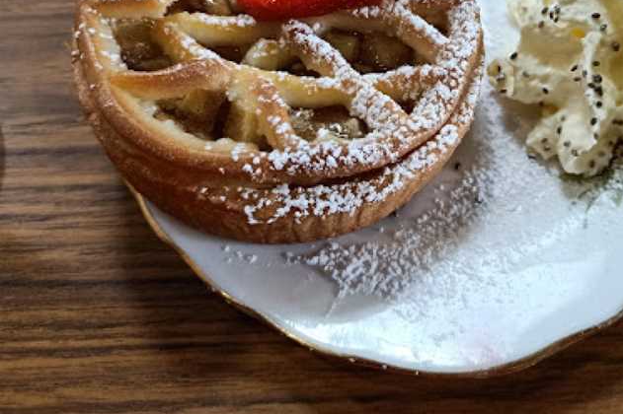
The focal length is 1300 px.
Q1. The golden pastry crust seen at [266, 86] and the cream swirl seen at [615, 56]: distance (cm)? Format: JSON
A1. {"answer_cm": 10.4}

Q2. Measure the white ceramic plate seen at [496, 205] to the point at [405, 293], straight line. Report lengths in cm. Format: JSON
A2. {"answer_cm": 4.1}

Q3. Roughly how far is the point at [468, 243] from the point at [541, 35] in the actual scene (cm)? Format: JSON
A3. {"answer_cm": 6.7}

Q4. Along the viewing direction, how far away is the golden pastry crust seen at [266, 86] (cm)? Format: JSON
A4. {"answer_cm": 33.3}

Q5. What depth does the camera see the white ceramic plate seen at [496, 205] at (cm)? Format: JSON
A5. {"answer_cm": 36.2}

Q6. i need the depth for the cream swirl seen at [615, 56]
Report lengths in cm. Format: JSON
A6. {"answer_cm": 37.4}

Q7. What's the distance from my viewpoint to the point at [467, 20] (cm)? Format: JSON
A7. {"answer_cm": 36.5}

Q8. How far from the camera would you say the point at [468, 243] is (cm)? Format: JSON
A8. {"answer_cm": 35.2}

